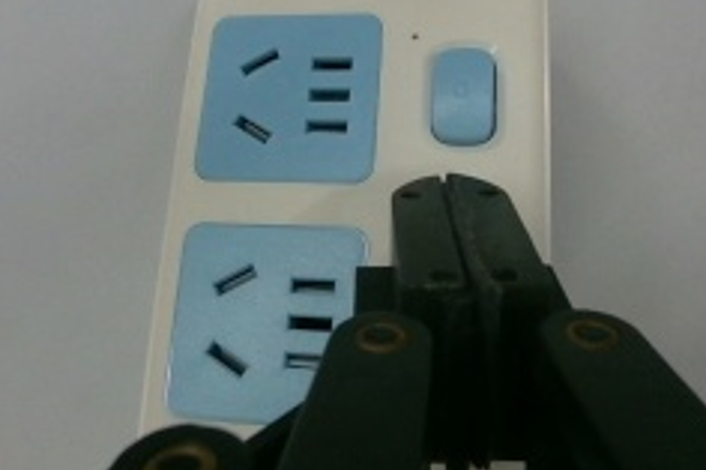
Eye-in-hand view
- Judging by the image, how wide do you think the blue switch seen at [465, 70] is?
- I'd say 11 millimeters.
